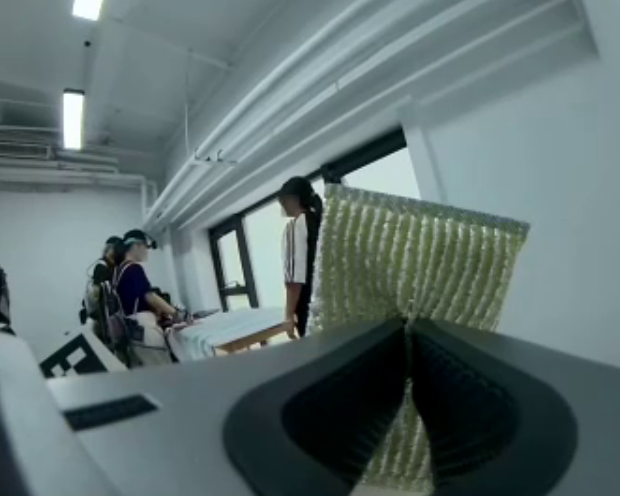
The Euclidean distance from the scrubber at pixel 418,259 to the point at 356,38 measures 1411 millimetres.
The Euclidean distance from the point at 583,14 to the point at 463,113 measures 709 millimetres.
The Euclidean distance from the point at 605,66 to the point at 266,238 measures 3107 millimetres.
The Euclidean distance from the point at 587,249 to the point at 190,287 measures 4591 millimetres.
